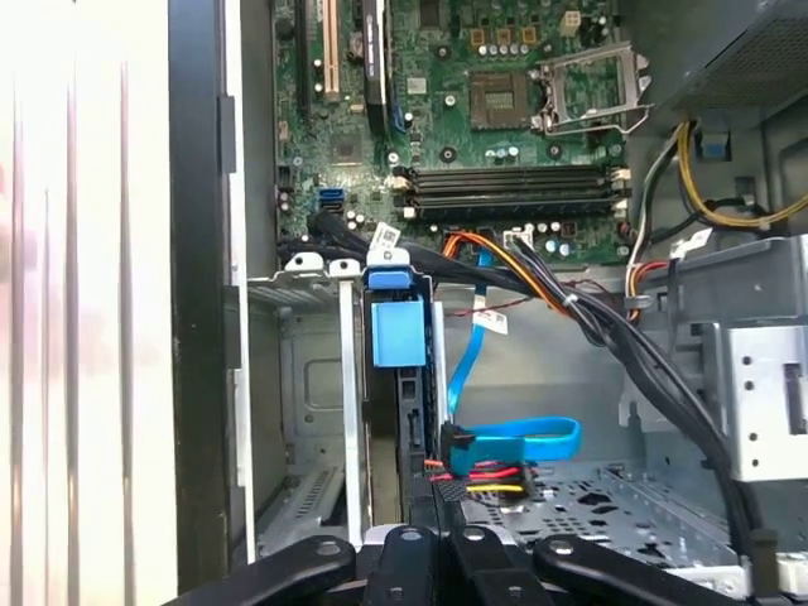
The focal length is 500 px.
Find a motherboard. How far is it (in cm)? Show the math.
Pixel: (436, 119)
Edges: (277, 132), (625, 132)
Span in pixels = 625 - 277 = 348 px
True span ≈ 24.5 cm
Distance from the camera = focal length × true span / span in pixels = 500 × 24.5 / 348 = 35.2 cm
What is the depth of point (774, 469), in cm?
19.7
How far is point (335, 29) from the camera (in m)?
0.348
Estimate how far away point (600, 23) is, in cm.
35.5
